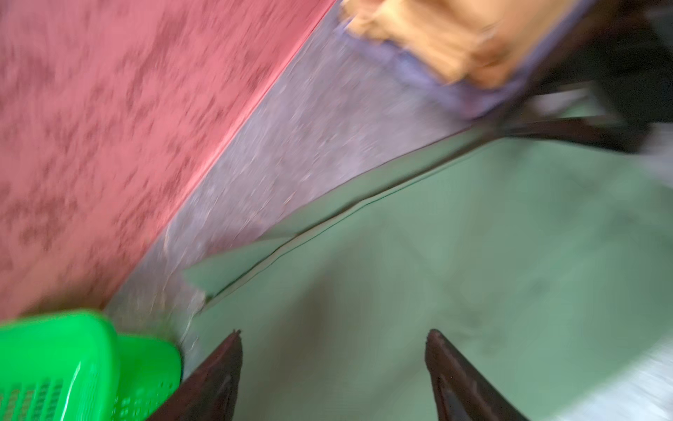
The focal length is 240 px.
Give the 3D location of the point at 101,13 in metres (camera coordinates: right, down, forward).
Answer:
(-0.228, -0.180, 0.232)

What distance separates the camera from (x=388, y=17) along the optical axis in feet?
0.811

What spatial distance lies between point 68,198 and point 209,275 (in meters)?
0.189

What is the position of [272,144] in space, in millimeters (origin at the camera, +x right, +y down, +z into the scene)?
(-86, -85, 334)

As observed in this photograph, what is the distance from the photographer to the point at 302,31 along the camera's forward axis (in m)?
0.391

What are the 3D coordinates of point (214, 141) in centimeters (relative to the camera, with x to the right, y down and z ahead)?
(-19.2, -10.2, 38.1)

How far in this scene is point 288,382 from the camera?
228 mm

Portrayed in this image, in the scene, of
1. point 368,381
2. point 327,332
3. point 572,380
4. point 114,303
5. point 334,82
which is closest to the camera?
point 572,380

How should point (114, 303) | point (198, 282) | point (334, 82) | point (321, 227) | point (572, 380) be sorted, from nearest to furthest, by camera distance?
point (572, 380) < point (321, 227) < point (198, 282) < point (334, 82) < point (114, 303)

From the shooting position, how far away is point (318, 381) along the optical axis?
0.219 meters

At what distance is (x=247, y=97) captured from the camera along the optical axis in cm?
38.4

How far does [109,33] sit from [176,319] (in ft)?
1.011

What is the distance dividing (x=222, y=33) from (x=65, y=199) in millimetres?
273

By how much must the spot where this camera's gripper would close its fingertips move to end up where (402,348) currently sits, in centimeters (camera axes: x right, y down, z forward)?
(5.7, 5.9, 10.4)

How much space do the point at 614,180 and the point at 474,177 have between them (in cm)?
8.9

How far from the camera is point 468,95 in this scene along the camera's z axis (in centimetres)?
23.0

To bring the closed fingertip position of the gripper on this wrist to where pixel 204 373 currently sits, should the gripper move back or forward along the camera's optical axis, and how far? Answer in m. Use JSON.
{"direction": "back", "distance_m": 0.023}

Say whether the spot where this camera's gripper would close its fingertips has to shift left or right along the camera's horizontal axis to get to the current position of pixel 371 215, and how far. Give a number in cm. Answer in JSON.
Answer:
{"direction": "right", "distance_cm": 3.7}

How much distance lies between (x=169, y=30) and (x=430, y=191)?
338mm

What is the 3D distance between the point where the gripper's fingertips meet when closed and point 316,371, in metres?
0.158

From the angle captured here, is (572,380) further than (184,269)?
No

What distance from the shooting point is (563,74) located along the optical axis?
119 mm

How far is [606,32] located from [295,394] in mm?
307

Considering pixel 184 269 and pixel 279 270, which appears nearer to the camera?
pixel 279 270

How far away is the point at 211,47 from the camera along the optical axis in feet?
1.028

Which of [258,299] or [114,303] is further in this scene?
[114,303]

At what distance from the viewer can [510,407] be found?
0.199 ft
